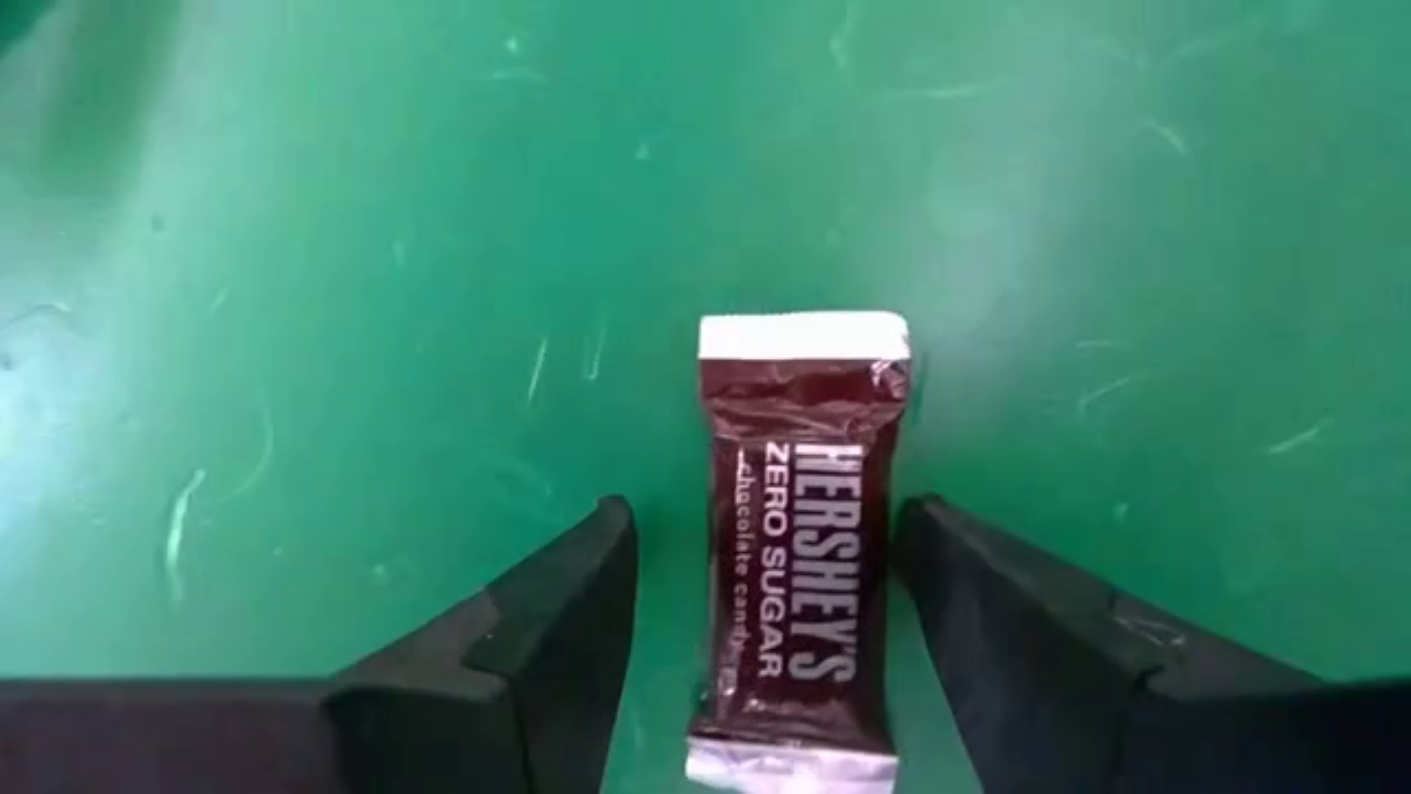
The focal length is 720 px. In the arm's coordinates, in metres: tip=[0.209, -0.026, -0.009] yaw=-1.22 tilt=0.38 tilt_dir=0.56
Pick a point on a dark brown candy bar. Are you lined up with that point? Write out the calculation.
Dark brown candy bar: at (805, 373)
Where the gripper would land: (777, 528)
Offset right in the image ≈ 0.004 m
Offset up in the image ≈ 0.024 m
Image right, in the arm's axes = (cos(yaw), sin(yaw)) = (cos(-1.22), sin(-1.22)) = (0.344, -0.939)
Image up, in the arm's axes = (-sin(yaw), cos(yaw)) = (0.939, 0.344)
Move = offset right · image right + offset up · image up = 0.004 · (0.344, -0.939) + 0.024 · (0.939, 0.344) = (0.024, 0.004) m
Goal = tip + move = (0.209, -0.026) + (0.024, 0.004) = (0.233, -0.022) m
Distance to move = √(0.024² + 0.004²) = 0.024 m
Lined up (within 0.02 m)? 0.024 ≥ 0.02, so no
